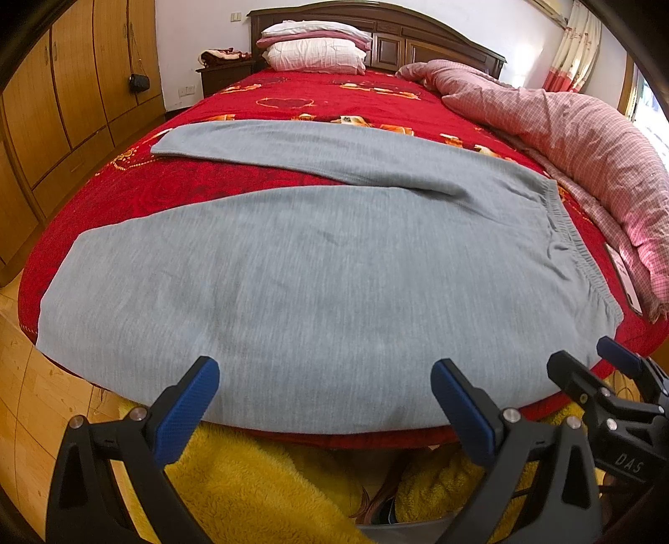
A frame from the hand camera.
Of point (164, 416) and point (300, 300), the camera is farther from point (300, 300).
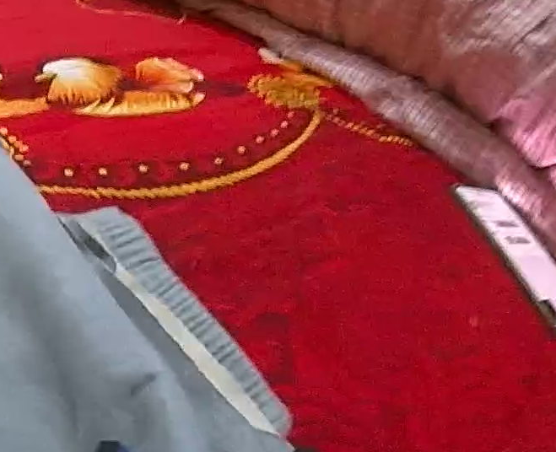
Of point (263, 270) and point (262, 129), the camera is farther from point (262, 129).
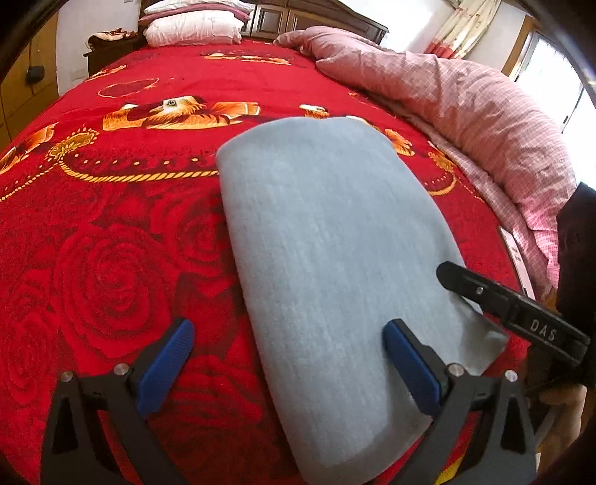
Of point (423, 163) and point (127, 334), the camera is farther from point (423, 163).
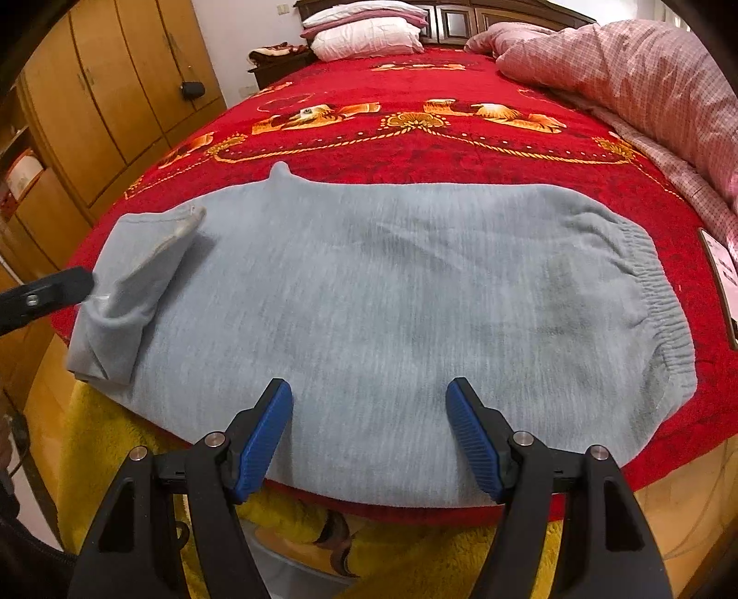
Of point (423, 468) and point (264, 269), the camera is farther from point (264, 269).
